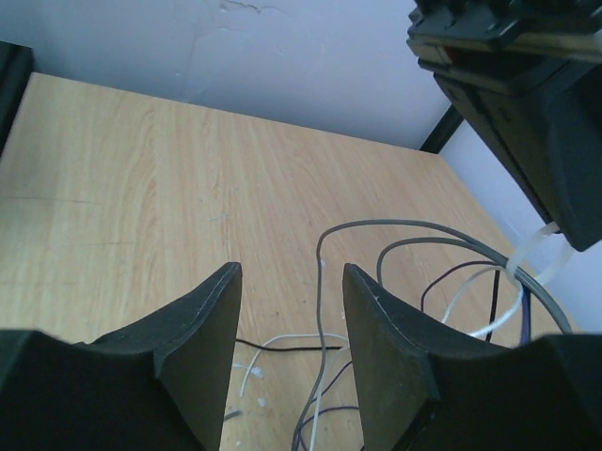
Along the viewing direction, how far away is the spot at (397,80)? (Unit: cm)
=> 67.7cm
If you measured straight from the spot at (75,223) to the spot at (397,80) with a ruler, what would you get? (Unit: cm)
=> 57.9cm
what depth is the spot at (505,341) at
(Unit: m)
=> 0.447m
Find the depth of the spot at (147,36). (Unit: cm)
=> 51.3cm
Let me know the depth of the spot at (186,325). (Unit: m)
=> 0.083m
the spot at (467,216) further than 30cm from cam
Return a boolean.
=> true
